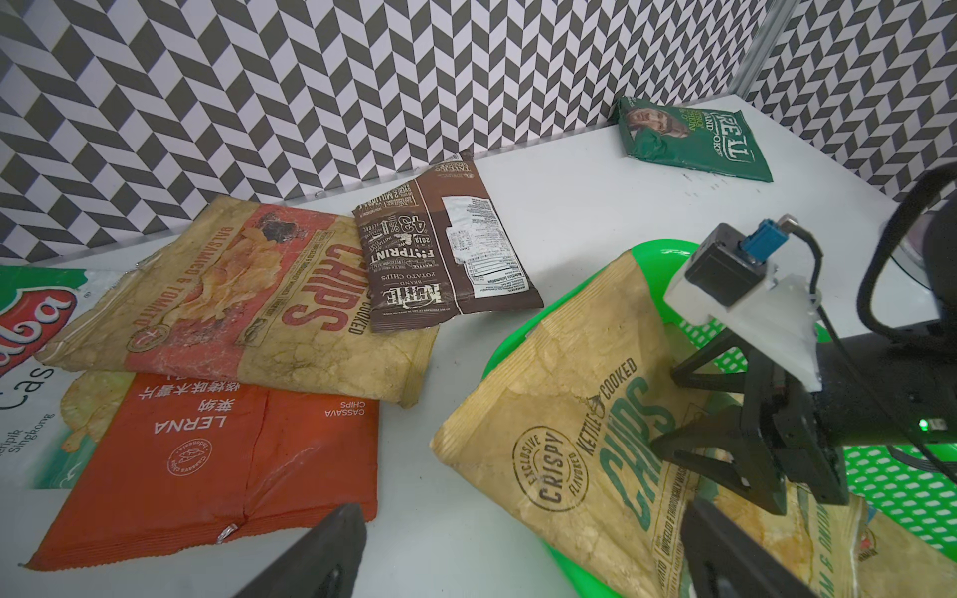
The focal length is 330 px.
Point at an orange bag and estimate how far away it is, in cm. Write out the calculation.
Position in the image: (217, 462)
Edges: (186, 378), (211, 543)
Span in pixels = sqrt((211 - 186)**2 + (543 - 378)**2) = 167 px
Real span ~ 12.2 cm
Distance from the camera = focal length * real span / span in pixels = 330 * 12.2 / 167 = 24.1 cm
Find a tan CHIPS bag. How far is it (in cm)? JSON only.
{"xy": [247, 304], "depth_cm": 29.5}
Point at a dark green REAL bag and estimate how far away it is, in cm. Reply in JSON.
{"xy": [689, 138], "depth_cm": 54.4}
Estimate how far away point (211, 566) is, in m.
0.231
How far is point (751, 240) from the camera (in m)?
0.185
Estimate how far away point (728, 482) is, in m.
0.212
